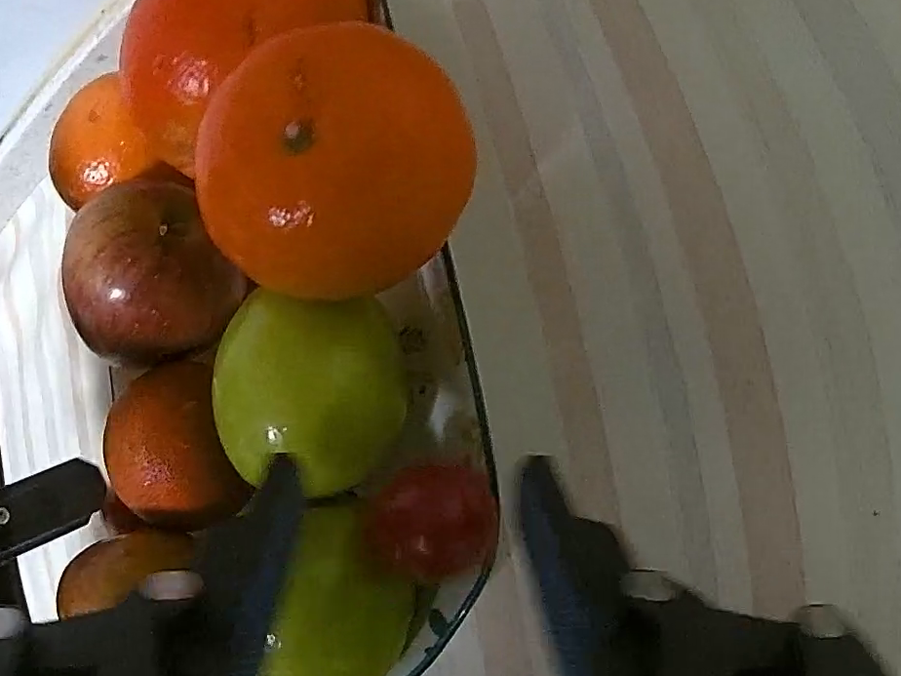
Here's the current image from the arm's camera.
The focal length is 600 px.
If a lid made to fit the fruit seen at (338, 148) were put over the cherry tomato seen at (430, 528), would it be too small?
No

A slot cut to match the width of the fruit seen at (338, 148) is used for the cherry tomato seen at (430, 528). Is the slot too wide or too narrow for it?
Too wide

